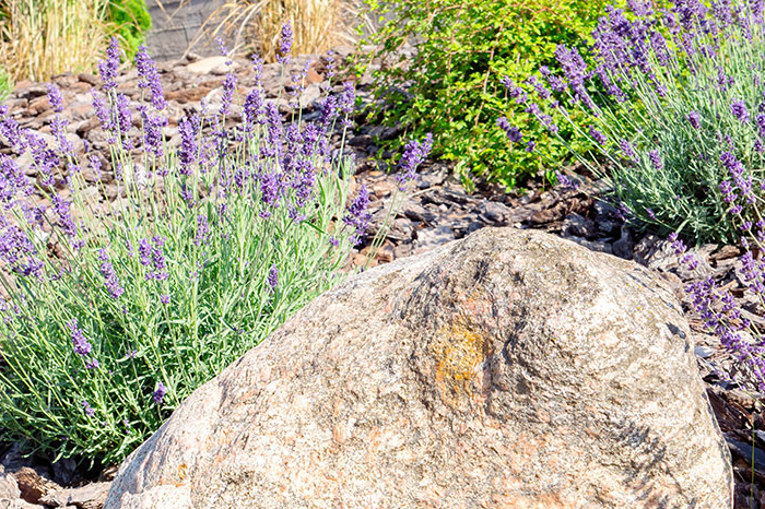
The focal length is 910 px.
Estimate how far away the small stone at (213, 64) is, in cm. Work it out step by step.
Edge pixels: (186, 65), (236, 65)
Actual span ≈ 36.5 cm
Span in the image = 236 - 186 = 50 px
Distance from the camera = focal length · actual span / span in the image = 910 · 36.5 / 50 = 664.3 cm
